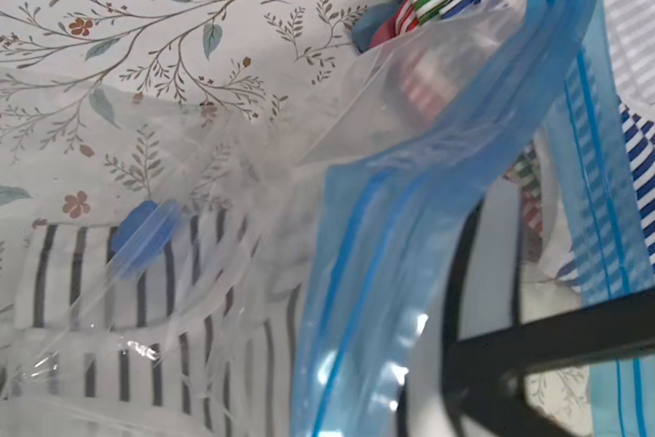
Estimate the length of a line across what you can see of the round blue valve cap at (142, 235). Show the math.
Actual span ≈ 5.4 cm
Opposite edges: (115, 275), (165, 202)
Apparent span = sqrt((165 - 115)^2 + (275 - 202)^2) = 88 px
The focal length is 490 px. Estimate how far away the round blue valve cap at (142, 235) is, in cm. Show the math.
Distance from the camera = focal length * actual span / apparent span = 490 * 5.4 / 88 = 30.1 cm
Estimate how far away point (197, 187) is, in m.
0.32
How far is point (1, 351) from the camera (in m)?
0.26
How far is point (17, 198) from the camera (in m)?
0.30
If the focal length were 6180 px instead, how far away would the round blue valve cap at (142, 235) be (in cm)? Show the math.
Distance from the camera = focal length * actual span / apparent span = 6180 * 5.4 / 88 = 379.2 cm
